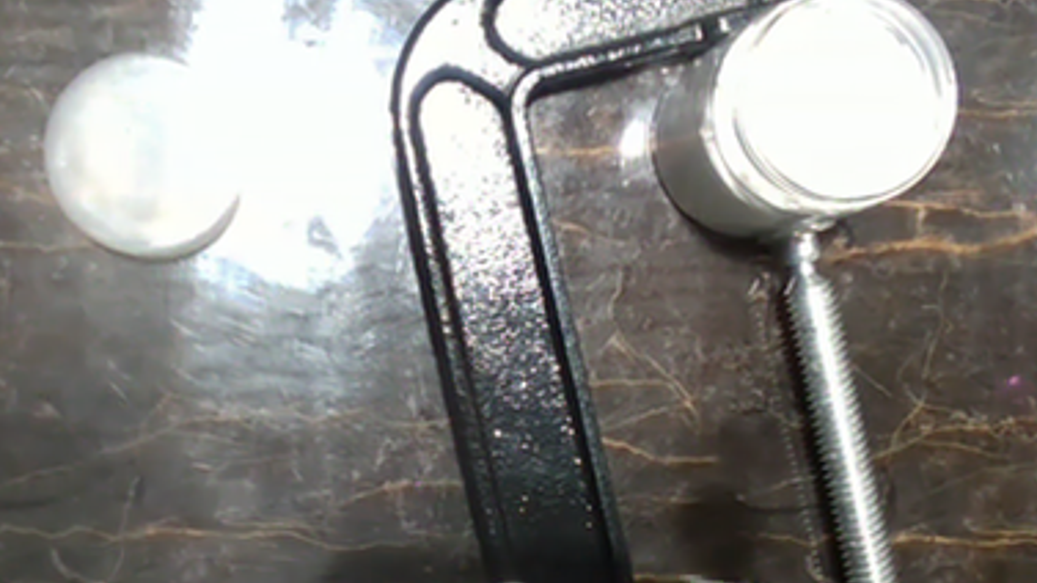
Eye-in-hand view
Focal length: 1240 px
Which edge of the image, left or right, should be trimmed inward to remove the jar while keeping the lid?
Right

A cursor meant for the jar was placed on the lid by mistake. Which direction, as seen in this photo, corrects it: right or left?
Right

